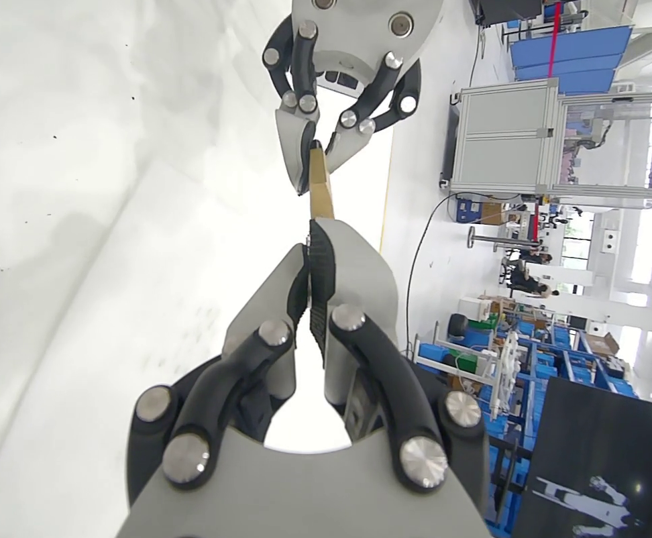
Along the optical axis, what's the offset from point (524, 533) to point (610, 51), in m? Tell me briefly.
3.09m.
Compare the depth of point (102, 52) and point (432, 84); which is closer to the camera? Tell me briefly.
Point (102, 52) is closer to the camera.
What distance is point (129, 66) from the camera at, in m? Tell me briefly.
0.19m, roughly.
Quick one: depth of point (414, 138), in m? Tell me briefly.
Maybe 2.36m.
How far does the camera sit from point (622, 247), in m? Tell me briefly.
5.57m from the camera.
Any idea how far point (102, 52) is from point (414, 138), in m? Tell me briefly.
Looks like 2.47m.
